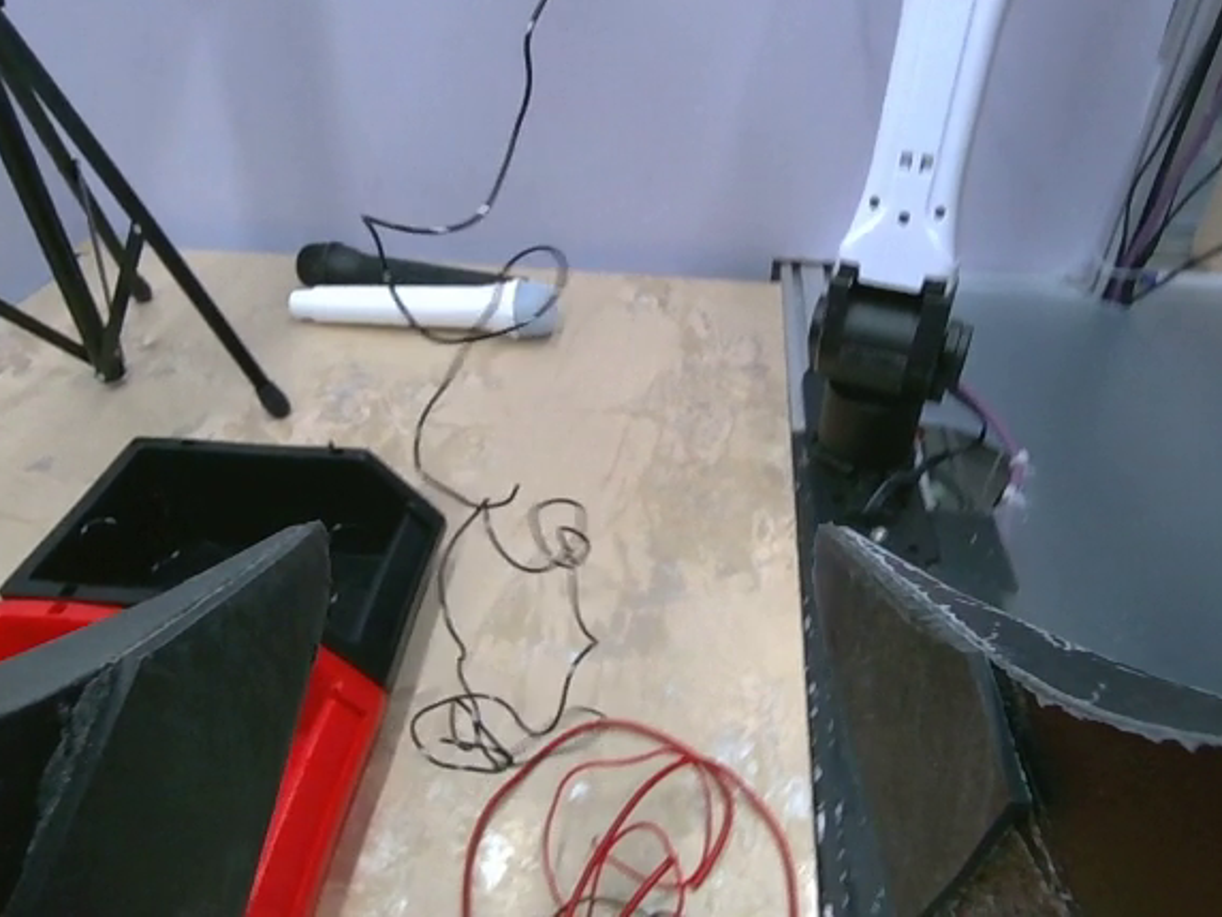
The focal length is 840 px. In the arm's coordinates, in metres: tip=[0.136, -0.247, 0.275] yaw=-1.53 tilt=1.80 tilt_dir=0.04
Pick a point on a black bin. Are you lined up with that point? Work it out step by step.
Black bin: at (176, 505)
Where the gripper would land if lowered straight down: below the picture
Error right in the picture ≈ -0.250 m
Error up in the picture ≈ 0.260 m
Picture right, in the arm's axes = (cos(yaw), sin(yaw)) = (cos(-1.53), sin(-1.53)) = (0.041, -0.999)
Picture up, in the arm's axes = (-sin(yaw), cos(yaw)) = (0.999, 0.041)
Move = error right × picture right + error up × picture up = -0.250 × (0.041, -0.999) + 0.260 × (0.999, 0.041) = (0.249, 0.260) m
Goal = tip + move = (0.136, -0.247) + (0.249, 0.260) = (0.385, 0.013) m
Length of the move = √(0.249² + 0.260²) = 0.360 m
Lined up (within 0.02 m)? 0.360 ≥ 0.02, so no
